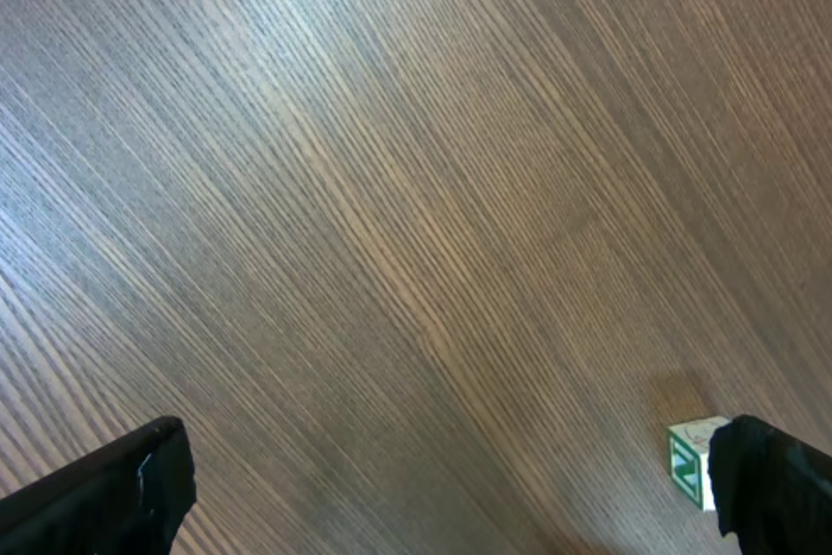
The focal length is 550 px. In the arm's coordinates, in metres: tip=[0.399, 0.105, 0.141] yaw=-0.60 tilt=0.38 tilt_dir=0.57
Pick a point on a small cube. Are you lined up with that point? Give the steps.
Small cube: pixel (690, 435)
Where the gripper would land: (408, 289)
Error right in the picture: about 0.135 m
Error up in the picture: about -0.073 m
Picture right, in the arm's axes = (cos(yaw), sin(yaw)) = (cos(-0.60), sin(-0.60)) = (0.825, -0.565)
Picture up, in the arm's axes = (-sin(yaw), cos(yaw)) = (0.565, 0.825)
Move = error right * picture right + error up * picture up = 0.135 * (0.825, -0.565) + (-0.073) * (0.565, 0.825) = (0.070, -0.136) m
Target = tip + move = (0.399, 0.105) + (0.070, -0.136) = (0.469, -0.031) m
Length of the move = sqrt(0.070^2 + (-0.136)^2) = 0.153 m
Lined up (within 0.02 m)? 0.153 >= 0.02, so no
